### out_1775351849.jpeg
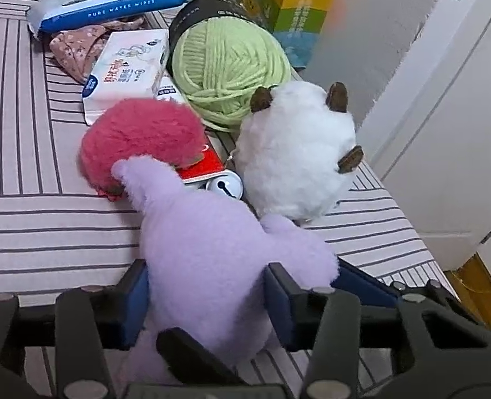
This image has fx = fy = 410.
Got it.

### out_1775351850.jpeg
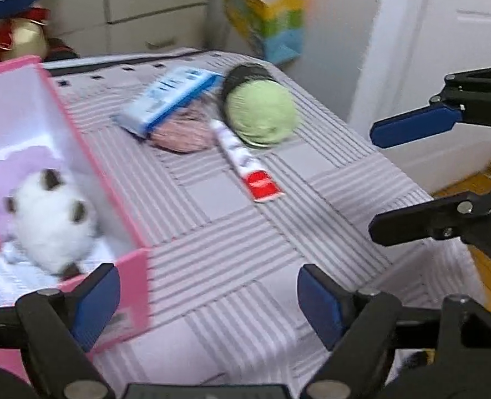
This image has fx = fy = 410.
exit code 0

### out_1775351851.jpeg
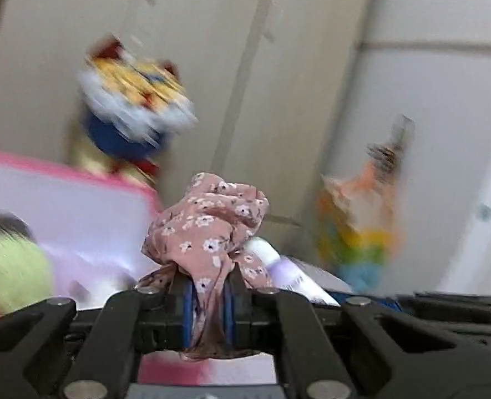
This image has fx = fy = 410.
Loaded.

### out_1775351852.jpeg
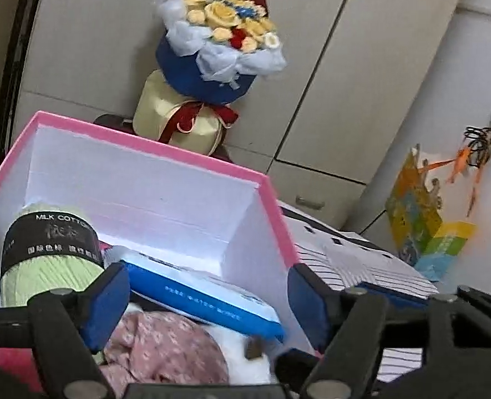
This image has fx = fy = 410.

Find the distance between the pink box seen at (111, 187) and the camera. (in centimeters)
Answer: 34.6
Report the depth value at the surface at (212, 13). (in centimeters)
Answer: 68.0
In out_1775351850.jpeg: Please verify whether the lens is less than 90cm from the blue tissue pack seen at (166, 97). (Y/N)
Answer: Y
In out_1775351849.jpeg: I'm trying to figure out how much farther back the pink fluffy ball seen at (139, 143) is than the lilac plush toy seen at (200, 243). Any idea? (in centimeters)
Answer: 4.4
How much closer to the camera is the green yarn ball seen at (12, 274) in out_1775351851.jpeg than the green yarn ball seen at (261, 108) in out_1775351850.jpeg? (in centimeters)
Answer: 15.7
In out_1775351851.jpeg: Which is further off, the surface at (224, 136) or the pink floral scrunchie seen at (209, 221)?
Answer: surface at (224, 136)
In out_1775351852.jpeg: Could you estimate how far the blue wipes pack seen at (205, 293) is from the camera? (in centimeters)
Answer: 25.3
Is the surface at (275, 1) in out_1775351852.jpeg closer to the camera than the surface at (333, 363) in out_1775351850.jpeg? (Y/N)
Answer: N
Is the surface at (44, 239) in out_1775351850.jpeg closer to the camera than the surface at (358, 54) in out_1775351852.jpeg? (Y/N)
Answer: Y
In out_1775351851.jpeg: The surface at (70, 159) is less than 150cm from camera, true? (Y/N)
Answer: Y
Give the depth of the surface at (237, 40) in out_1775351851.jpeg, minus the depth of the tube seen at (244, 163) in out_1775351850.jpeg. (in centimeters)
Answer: 65.2
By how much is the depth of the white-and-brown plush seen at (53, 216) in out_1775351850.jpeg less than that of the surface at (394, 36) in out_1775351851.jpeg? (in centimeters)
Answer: 82.7
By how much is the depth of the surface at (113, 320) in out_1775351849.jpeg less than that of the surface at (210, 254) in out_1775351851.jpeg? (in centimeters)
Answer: 3.4
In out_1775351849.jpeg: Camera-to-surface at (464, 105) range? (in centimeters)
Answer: 75.4
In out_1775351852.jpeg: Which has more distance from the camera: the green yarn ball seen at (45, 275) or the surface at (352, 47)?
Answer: surface at (352, 47)
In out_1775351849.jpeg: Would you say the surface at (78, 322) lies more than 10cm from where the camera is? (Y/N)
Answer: N
